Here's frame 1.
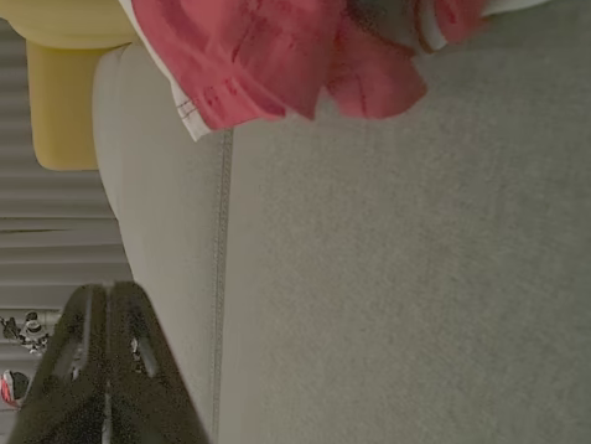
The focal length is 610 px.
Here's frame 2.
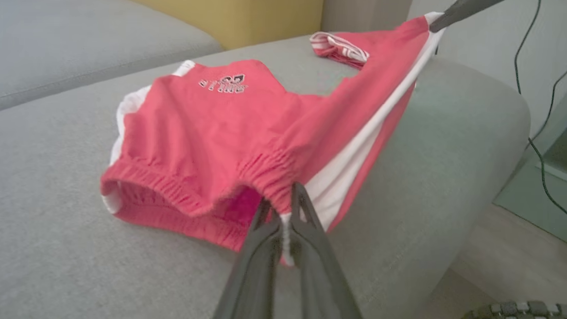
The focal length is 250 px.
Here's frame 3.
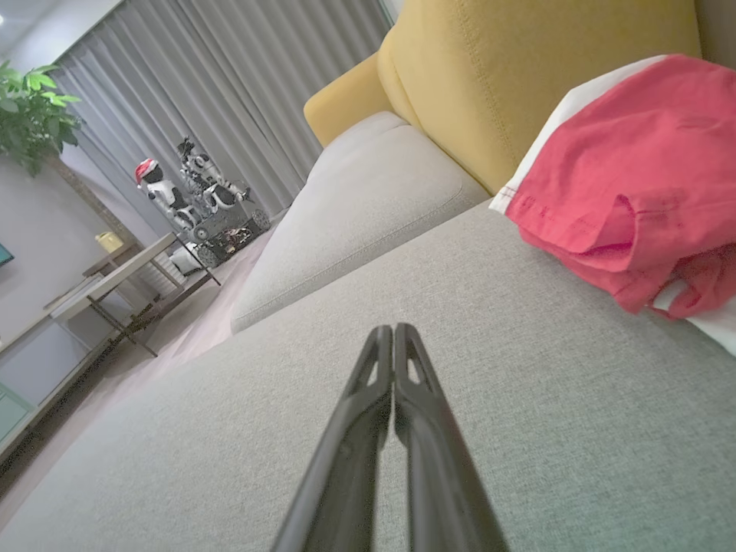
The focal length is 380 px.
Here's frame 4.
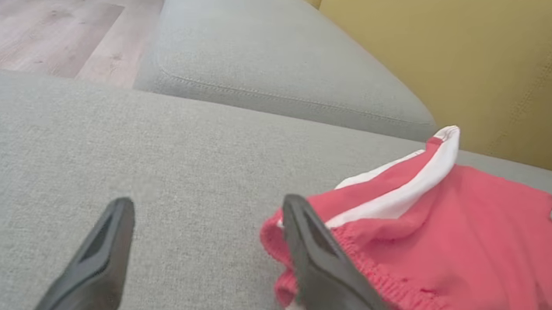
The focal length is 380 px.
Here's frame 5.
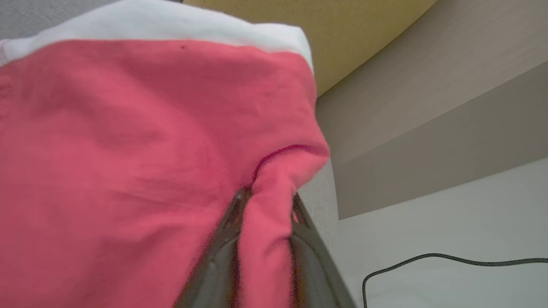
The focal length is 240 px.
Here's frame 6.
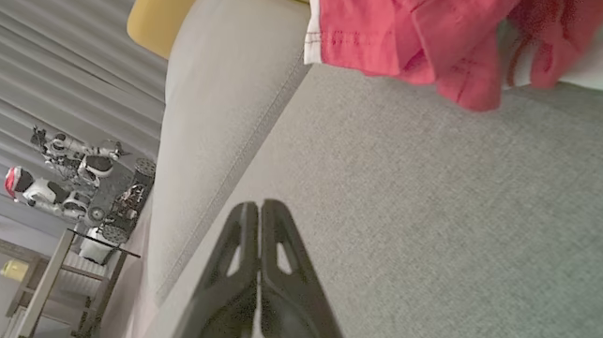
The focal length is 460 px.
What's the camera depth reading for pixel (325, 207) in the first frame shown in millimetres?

277

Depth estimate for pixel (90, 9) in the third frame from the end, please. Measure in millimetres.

1962

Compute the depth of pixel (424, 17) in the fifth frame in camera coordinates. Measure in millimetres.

413

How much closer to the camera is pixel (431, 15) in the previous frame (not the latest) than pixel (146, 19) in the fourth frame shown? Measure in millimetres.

1649

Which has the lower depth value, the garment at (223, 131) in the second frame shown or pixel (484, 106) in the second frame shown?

garment at (223, 131) in the second frame shown

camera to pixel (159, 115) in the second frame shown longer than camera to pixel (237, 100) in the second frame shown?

nope

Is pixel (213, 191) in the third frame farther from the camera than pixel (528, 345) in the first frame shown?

yep

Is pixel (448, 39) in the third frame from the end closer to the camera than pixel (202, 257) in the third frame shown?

yep

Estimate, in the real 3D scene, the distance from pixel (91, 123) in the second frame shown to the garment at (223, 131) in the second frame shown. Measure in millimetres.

167

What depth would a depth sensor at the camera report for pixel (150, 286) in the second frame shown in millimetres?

166

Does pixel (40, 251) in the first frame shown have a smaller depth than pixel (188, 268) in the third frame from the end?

nope

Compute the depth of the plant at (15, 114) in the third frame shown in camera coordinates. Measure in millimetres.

2735

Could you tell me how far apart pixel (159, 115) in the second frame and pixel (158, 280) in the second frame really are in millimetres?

145

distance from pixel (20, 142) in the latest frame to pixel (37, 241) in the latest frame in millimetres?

852

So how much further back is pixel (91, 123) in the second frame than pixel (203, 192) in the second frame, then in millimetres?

103

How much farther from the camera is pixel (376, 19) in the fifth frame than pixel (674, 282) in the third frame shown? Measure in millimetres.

200

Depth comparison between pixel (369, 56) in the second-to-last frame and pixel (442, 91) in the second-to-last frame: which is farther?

pixel (369, 56) in the second-to-last frame

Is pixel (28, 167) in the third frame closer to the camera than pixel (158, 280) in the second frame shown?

nope

